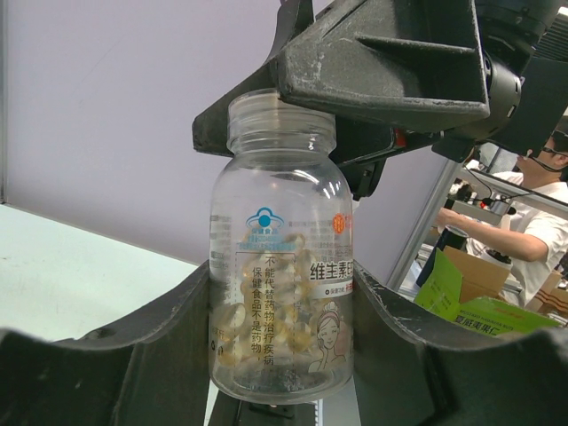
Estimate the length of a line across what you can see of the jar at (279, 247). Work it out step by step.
Real size ≈ 4.8 cm
Edge pixels: (210, 247), (351, 247)
Size in pixels = 351 − 210 = 141 px
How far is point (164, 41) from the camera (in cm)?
72.9
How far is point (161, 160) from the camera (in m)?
0.824
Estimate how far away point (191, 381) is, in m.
0.096
